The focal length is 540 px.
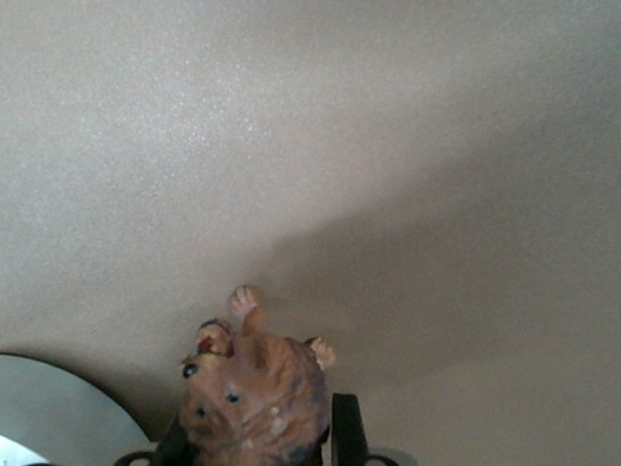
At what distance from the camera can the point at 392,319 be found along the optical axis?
17.9 cm

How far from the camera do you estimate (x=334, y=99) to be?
0.16 metres

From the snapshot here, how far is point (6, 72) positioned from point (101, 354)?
0.320 feet

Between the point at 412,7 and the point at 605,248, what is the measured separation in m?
0.10

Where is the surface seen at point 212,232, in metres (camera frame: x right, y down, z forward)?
(-0.032, 0.000, 0.173)

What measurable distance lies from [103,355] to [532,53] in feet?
0.56

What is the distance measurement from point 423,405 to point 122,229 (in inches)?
4.70

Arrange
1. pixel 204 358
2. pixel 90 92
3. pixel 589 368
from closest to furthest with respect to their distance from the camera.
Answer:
1. pixel 204 358
2. pixel 90 92
3. pixel 589 368

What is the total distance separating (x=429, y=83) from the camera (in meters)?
0.15

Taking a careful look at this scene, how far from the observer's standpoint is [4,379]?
17.7 cm

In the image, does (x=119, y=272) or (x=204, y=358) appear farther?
(x=119, y=272)

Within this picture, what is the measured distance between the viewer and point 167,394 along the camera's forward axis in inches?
7.61

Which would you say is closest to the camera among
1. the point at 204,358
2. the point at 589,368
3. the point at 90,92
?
the point at 204,358

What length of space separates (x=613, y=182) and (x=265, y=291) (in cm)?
11.3

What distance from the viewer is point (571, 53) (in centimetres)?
15.1

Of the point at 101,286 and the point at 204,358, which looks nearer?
the point at 204,358

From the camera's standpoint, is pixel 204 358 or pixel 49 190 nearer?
pixel 204 358

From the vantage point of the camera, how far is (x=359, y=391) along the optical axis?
0.19 m

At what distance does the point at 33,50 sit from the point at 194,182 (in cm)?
6.0

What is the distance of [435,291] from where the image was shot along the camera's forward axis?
175 millimetres

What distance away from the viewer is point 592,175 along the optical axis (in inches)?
6.34

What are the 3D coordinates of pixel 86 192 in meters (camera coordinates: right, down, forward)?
(-0.072, -0.013, 0.171)

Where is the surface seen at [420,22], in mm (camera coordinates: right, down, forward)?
(31, -58, 150)
